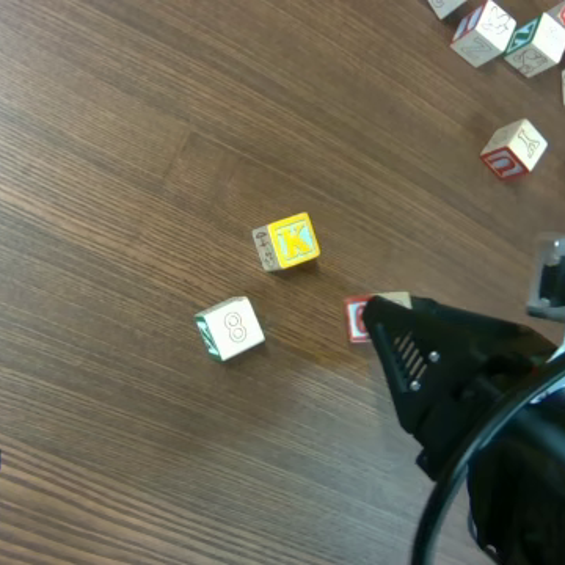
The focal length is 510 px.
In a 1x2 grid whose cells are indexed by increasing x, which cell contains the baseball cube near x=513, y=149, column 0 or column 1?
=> column 1
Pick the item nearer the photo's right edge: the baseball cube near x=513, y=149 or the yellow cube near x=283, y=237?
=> the baseball cube
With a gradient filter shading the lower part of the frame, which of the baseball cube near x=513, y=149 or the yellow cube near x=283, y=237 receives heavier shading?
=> the yellow cube
